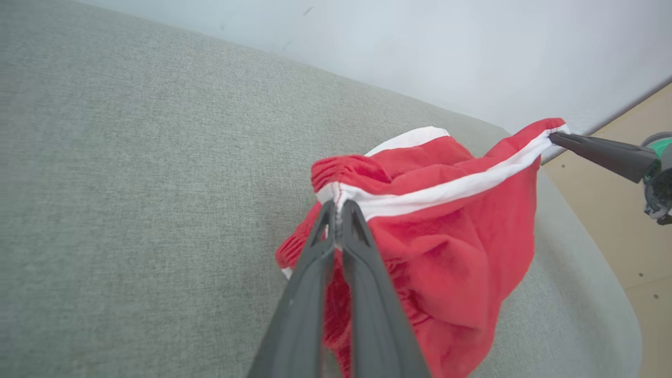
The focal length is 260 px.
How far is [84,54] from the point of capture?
0.171m

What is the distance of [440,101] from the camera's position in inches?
25.74

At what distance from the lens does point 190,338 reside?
11.2cm

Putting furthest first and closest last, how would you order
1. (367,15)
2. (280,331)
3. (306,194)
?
1. (367,15)
2. (306,194)
3. (280,331)

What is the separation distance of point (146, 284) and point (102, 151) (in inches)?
3.14

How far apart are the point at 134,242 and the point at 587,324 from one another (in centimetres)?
43.0

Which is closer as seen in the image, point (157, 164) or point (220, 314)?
point (220, 314)

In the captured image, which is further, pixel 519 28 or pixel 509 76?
pixel 509 76

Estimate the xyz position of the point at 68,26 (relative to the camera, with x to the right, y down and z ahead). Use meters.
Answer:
(-0.204, -0.119, 0.183)

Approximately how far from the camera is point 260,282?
137 millimetres

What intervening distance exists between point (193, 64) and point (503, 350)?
1.117ft

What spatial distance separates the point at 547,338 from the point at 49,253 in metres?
0.360

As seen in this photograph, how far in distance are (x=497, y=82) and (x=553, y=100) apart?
29.9 cm

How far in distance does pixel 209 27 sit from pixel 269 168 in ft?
1.111

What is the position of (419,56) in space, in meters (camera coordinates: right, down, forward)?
(0.176, -0.257, 0.526)

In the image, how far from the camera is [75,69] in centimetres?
16.0

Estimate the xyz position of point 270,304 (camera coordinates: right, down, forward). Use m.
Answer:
(-0.034, 0.065, 0.133)

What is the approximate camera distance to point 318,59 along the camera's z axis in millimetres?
478

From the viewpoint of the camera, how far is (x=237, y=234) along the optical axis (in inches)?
5.70

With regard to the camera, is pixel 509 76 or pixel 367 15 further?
pixel 509 76

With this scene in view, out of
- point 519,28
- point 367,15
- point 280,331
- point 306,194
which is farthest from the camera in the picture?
point 519,28

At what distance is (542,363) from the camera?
206 millimetres

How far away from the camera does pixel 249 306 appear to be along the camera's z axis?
5.06 inches
